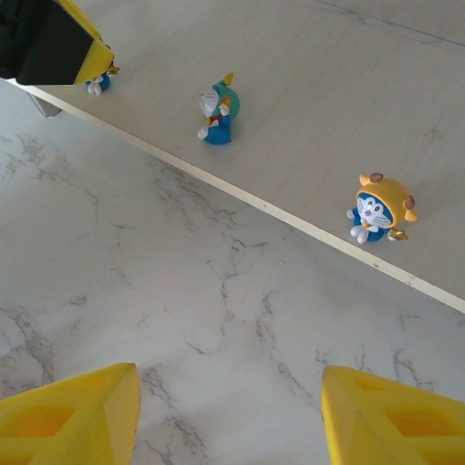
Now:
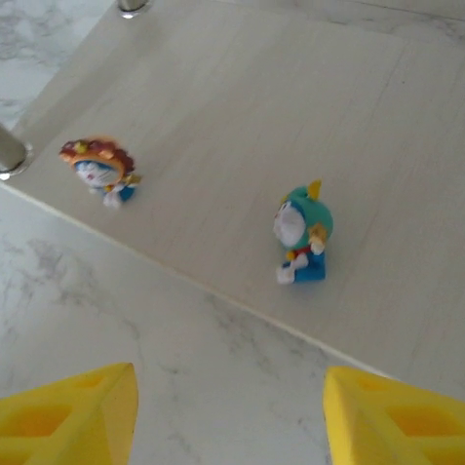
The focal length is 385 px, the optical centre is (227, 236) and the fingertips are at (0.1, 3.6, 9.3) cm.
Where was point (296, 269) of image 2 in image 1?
[210, 127]
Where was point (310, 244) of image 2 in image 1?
[220, 109]
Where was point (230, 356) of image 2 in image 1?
[165, 218]
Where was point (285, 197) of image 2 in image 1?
[211, 88]
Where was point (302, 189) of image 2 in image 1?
[222, 80]
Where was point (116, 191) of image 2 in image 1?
[97, 82]
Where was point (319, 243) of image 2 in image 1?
[225, 107]
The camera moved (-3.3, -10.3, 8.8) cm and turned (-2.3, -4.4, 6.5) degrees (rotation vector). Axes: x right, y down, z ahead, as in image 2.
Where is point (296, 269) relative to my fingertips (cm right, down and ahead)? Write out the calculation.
Match in image 1: (210, 127)
Lens distortion: small
With the camera's turn undone = (210, 127) rotated by (2.3, 4.4, -6.5) degrees = (226, 111)
Shift in y = 111 - 269 = -158 px
Pixels from centre = 111 - 236 = -125 px
Depth = (focal length · move down - pixels from centre · move ahead) / shift = (385 · (-10.3) - (-125) · 8.8) / (-158) = (-3965.5 - (-1100)) / (-158) = -2865.5 / (-158) = 18.1 cm
Right of the camera = (x - centre x) · depth / focal length = (296 - 227) · 18.1 / 385 = 3.2 cm
Down from the camera = (y - centre y) · depth / focal length = (269 - 236) · 18.1 / 385 = 1.6 cm
From the fingertips = (right, down, depth) - fingertips = (3.2, 1.6, 18.1) - (0.1, 3.6, 9.3) = (3.1, -2.0, 8.8) cm
Between the fingers? no
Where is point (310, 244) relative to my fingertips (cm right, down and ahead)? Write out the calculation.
Match in image 1: (220, 109)
Lens distortion: small
With the camera's turn undone = (220, 109) rotated by (2.3, 4.4, -6.5) degrees = (234, 92)
Shift in y = 92 - 244 = -152 px
Pixels from centre = 92 - 236 = -144 px
Depth = (focal length · move down - pixels from centre · move ahead) / shift = (385 · (-10.3) - (-144) · 8.8) / (-152) = (-3965.5 - (-1267.2)) / (-152) = -2698.3 / (-152) = 17.8 cm
Right of the camera = (x - centre x) · depth / focal length = (310 - 227) · 17.8 / 385 = 3.8 cm
Down from the camera = (y - centre y) · depth / focal length = (244 - 236) · 17.8 / 385 = 0.4 cm
From the fingertips = (right, down, depth) - fingertips = (3.8, 0.4, 17.8) - (0.1, 3.6, 9.3) = (3.7, -3.2, 8.5) cm
Between the fingers? no
